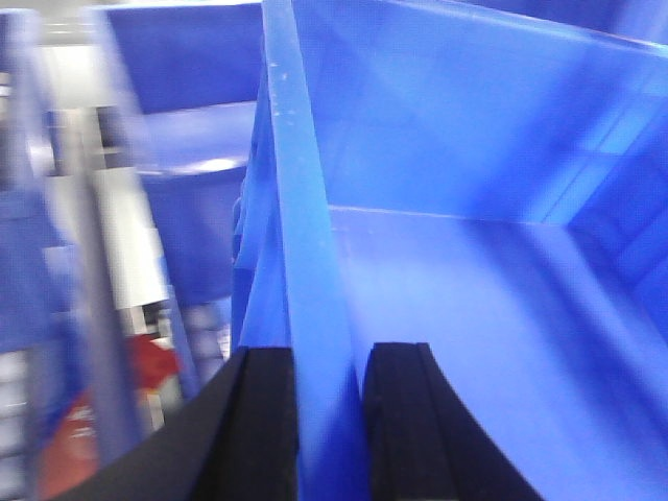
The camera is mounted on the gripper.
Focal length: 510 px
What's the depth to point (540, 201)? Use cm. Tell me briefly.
The depth is 41.6cm.
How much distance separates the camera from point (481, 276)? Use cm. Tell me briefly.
37.6cm, roughly.
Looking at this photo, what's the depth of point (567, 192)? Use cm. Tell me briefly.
Close to 41.3cm.
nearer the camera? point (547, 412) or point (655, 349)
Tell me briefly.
Point (547, 412) sits closer.
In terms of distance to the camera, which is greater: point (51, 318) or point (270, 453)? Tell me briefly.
I'd go with point (51, 318).
